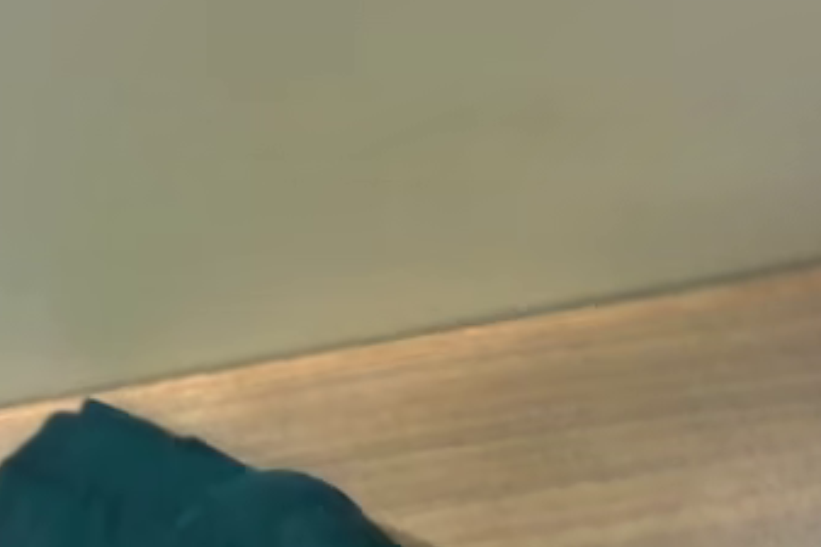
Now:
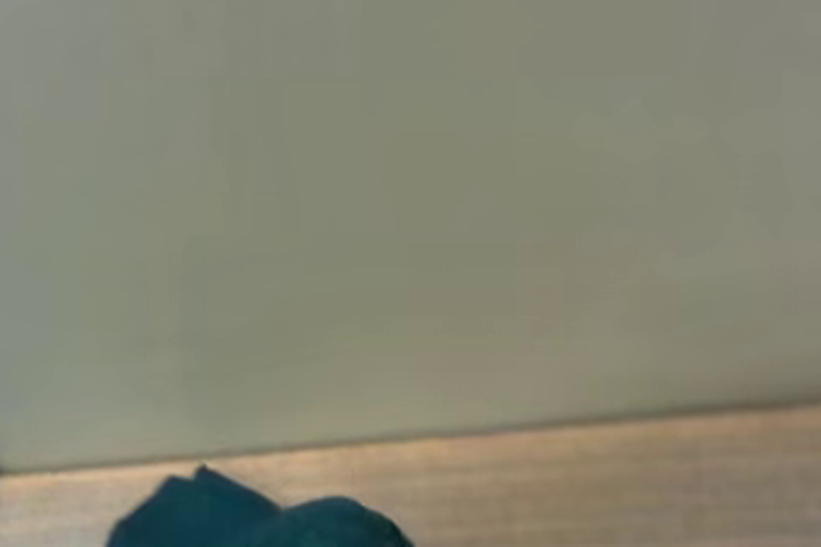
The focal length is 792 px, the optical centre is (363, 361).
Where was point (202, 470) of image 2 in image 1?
[89, 403]
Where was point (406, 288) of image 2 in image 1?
[275, 192]
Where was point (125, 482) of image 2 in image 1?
[10, 423]
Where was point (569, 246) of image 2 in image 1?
[437, 137]
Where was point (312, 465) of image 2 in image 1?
[204, 388]
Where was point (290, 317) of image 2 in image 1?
[158, 233]
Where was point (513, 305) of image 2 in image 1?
[388, 203]
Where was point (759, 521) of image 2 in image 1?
[644, 402]
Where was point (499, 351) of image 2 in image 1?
[380, 254]
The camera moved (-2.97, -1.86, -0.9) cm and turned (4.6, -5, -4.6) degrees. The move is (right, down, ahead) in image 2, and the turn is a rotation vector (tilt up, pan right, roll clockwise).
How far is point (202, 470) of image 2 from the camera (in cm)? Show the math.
Match in image 1: (89, 403)
Lens distortion: small
Without the rotation = (89, 403) rotated by (-4.6, 5, 4.6) degrees = (158, 446)
Parallax in x = 158 - 202 = -44 px
Pixels from centre = 158 - 363 = -205 px
Depth = (focal length * move right - pixels from centre * move ahead) / parallax = (792 * (-2.97) - (-205) * (-0.9)) / (-44) = (-2352.24 - 184.5) / (-44) = -2536.74 / (-44) = 57.7 cm
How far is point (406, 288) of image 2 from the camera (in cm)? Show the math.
Match in image 1: (275, 192)
Lens distortion: small
Without the rotation = (275, 192) rotated by (-4.6, 5, 4.6) degrees = (356, 255)
Parallax in x = 356 - 406 = -50 px
Pixels from centre = 356 - 363 = -7 px
Depth = (focal length * move right - pixels from centre * move ahead) / parallax = (792 * (-2.97) - (-7) * (-0.9)) / (-50) = (-2352.24 - 6.3) / (-50) = -2358.54 / (-50) = 47.2 cm
